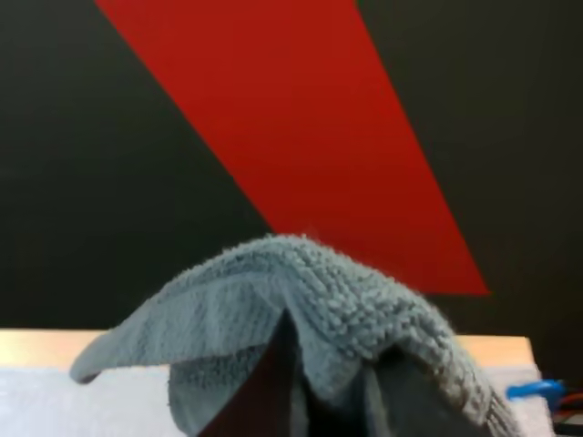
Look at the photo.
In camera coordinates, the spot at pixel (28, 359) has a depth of 63.1 cm.
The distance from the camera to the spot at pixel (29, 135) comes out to 77.0 cm.
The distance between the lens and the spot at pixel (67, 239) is 90.3 cm.
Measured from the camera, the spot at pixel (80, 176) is 82.0 cm away.
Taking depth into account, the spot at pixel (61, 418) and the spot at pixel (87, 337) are 9.7 cm apart.
